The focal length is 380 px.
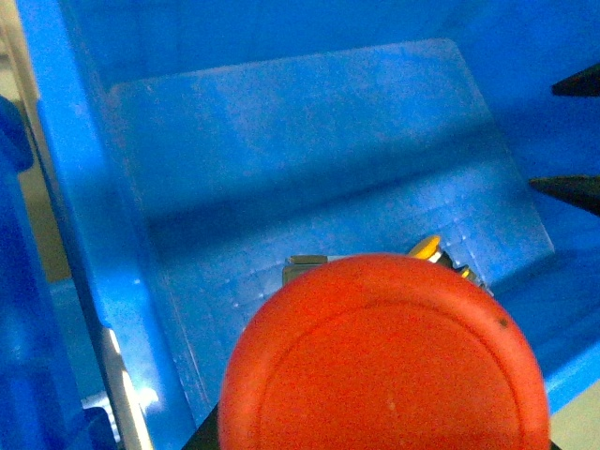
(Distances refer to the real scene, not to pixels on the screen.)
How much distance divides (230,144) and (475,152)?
0.888 ft

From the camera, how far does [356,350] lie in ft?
0.225

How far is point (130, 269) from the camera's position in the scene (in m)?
0.139

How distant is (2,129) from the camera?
8.57 inches

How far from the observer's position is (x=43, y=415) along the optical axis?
0.513ft

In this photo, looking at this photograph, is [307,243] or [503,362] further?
[307,243]

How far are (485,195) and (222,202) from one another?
28.0 cm

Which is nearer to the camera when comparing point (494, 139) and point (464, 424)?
point (464, 424)

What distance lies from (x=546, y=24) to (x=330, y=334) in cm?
42.6

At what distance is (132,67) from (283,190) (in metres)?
0.155

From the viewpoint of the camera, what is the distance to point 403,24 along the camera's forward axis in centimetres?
38.9

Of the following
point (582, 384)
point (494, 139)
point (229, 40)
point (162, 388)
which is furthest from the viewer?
point (494, 139)

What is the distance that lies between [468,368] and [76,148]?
0.151 meters

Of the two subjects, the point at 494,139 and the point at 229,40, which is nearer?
the point at 229,40

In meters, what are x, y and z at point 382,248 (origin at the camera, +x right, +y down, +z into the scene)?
(0.069, 0.013, 0.360)

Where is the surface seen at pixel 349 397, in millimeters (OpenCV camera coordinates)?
(7, 29, 67)

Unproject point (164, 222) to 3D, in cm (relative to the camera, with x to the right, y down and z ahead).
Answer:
(-11.5, -1.0, 30.0)

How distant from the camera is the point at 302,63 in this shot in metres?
0.374

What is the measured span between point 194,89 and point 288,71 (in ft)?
0.304

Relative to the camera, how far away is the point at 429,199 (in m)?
0.390

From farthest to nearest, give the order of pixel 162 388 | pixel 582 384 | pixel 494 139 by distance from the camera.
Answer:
1. pixel 494 139
2. pixel 582 384
3. pixel 162 388

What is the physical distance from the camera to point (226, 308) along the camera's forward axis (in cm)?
30.0

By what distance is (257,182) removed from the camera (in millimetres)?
334
